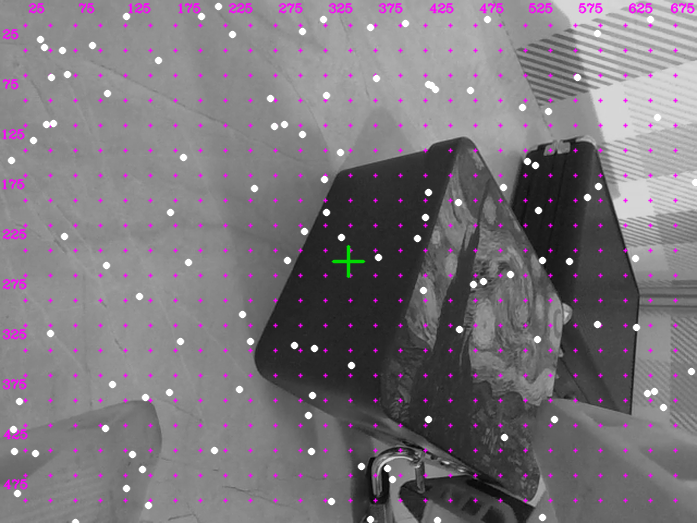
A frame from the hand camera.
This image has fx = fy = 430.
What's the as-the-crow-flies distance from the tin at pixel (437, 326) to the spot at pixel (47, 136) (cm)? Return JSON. {"answer_cm": 15.2}
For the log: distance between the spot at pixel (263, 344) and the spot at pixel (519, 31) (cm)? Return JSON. {"answer_cm": 45.6}
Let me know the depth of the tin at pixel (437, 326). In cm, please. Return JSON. {"answer_cm": 16.9}
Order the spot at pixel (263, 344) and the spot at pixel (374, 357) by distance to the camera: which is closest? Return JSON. {"answer": "spot at pixel (374, 357)"}
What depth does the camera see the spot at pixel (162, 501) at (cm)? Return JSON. {"answer_cm": 16.1}
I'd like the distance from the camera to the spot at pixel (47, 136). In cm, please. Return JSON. {"answer_cm": 13.8}
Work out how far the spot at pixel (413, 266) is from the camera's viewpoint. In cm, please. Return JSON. {"answer_cm": 16.2}
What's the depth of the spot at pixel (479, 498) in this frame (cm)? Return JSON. {"answer_cm": 21.5}
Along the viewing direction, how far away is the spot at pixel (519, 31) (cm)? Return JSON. {"answer_cm": 46.2}
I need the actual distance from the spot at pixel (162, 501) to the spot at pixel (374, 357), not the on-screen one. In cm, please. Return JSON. {"answer_cm": 9.9}
